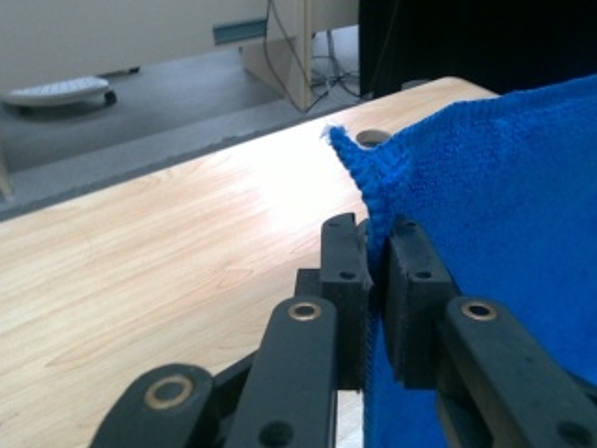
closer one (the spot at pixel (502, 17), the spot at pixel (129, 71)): spot at pixel (502, 17)
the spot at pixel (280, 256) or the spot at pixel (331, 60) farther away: spot at pixel (331, 60)
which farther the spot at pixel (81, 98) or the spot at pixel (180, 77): spot at pixel (180, 77)
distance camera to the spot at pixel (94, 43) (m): 1.3
